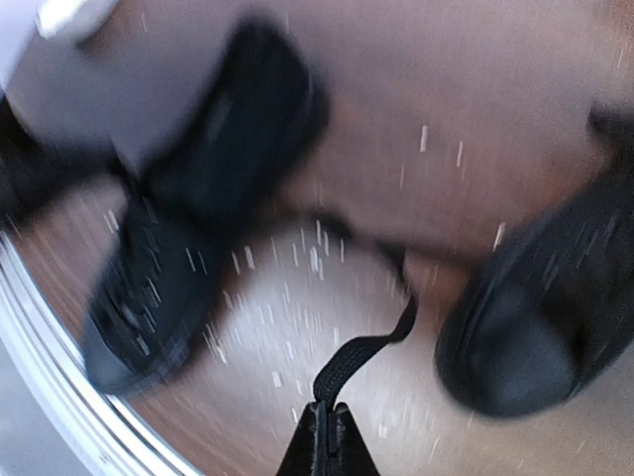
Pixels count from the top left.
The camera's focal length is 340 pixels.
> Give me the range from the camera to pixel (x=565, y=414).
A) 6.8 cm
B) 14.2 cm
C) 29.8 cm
B)
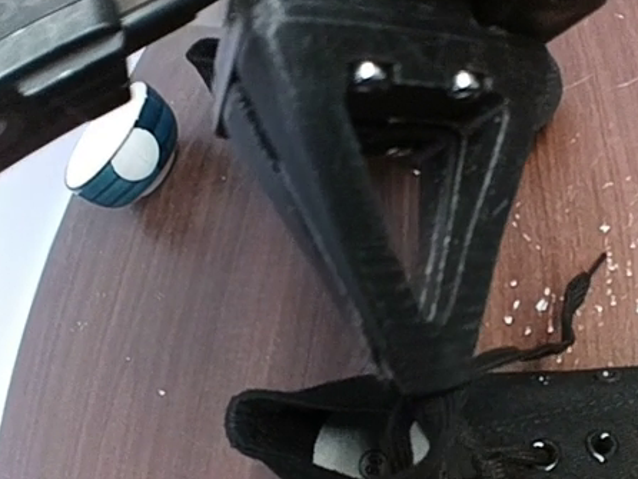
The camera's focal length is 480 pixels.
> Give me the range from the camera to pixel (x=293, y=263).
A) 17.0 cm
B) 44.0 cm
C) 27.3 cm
C)
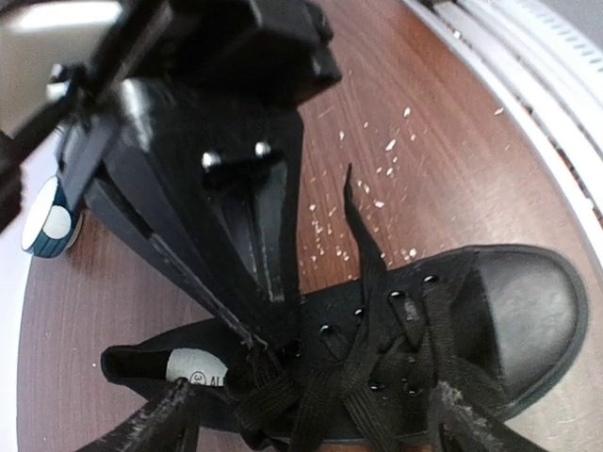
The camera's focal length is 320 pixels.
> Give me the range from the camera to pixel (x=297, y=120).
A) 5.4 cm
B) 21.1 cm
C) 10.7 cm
C)
